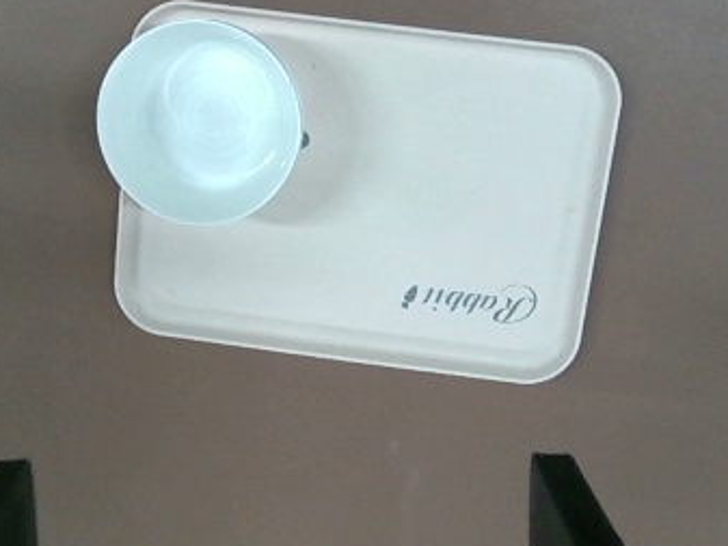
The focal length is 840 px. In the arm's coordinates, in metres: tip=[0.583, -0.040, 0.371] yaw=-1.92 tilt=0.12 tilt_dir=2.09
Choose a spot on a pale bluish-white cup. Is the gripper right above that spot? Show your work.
Pale bluish-white cup: pixel (199, 126)
Where the gripper would land: (370, 147)
Gap right in the picture ≈ -0.106 m
Gap up in the picture ≈ 0.017 m
Picture right, in the arm's axes = (cos(yaw), sin(yaw)) = (cos(-1.92), sin(-1.92)) = (-0.342, -0.940)
Picture up, in the arm's axes = (-sin(yaw), cos(yaw)) = (0.940, -0.342)
Move = gap right × picture right + gap up × picture up = -0.106 × (-0.342, -0.940) + 0.017 × (0.940, -0.342) = (0.052, 0.094) m
Target = tip + move = (0.583, -0.040) + (0.052, 0.094) = (0.635, 0.054) m
Distance to move = √(0.052² + 0.094²) = 0.107 m
Lined up (within 0.02 m)? 0.107 ≥ 0.02, so no
